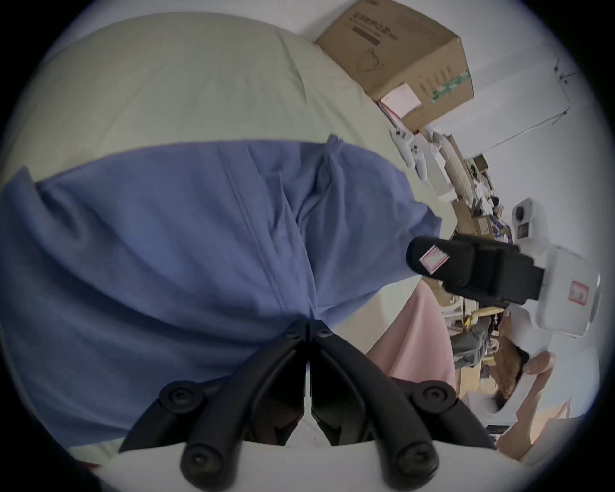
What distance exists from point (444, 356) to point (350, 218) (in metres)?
0.258

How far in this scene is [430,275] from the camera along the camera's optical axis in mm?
130

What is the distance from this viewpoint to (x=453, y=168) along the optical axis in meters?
0.770

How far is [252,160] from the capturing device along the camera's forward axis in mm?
133

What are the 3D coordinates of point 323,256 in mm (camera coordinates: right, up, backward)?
(12, -7, -143)

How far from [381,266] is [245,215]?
0.404ft

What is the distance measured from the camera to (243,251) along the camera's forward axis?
115mm

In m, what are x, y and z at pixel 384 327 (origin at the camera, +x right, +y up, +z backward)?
(0.090, -0.094, -0.188)

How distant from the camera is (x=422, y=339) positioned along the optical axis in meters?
0.207

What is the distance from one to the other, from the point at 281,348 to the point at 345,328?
99mm

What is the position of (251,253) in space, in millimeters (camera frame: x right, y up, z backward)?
(-37, -5, -117)

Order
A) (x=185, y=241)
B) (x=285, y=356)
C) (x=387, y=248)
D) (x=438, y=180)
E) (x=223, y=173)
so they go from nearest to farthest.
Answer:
(x=285, y=356), (x=185, y=241), (x=223, y=173), (x=387, y=248), (x=438, y=180)

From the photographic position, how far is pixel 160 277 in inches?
3.33

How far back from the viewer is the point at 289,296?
0.120 metres

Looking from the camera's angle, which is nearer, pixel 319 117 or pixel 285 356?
pixel 285 356

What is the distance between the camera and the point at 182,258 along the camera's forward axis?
3.69 inches

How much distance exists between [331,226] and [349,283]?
0.167 feet

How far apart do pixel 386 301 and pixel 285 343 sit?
0.161 metres

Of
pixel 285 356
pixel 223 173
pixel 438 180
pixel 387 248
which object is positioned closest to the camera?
pixel 285 356

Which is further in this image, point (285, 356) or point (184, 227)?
point (184, 227)

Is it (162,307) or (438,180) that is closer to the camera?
(162,307)

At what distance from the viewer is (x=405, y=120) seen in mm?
697

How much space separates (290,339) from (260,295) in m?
0.039
